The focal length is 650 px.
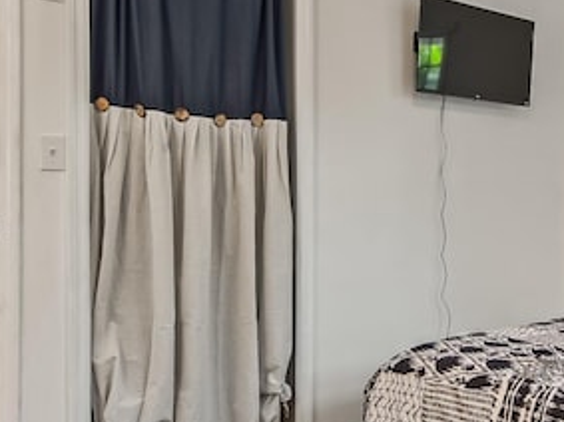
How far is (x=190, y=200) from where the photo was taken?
2474mm

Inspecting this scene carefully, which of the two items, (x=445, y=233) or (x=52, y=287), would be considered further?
(x=445, y=233)

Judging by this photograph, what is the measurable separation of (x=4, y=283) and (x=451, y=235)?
200cm

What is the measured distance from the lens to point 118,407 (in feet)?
7.76

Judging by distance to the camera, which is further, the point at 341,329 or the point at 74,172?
the point at 341,329

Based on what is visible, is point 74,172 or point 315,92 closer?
point 74,172

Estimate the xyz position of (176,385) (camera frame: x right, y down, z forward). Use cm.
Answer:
(-38, 64, 249)

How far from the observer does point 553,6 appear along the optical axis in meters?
3.56

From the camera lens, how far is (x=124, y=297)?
2.41m

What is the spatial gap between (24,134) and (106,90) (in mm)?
328

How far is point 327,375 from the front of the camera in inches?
111

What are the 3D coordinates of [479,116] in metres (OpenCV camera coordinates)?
(1.03, -0.50, 3.28)

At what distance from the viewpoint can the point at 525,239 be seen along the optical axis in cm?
348

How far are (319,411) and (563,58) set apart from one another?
95.3 inches

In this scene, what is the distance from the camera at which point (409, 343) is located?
3.06 m

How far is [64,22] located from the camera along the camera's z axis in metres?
2.25

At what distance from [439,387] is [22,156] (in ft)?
4.98

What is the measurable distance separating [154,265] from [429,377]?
3.43 ft

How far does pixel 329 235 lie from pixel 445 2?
1258mm

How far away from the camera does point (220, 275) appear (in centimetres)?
259

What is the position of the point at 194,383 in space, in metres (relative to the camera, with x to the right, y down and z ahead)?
(-0.31, 0.63, 2.47)
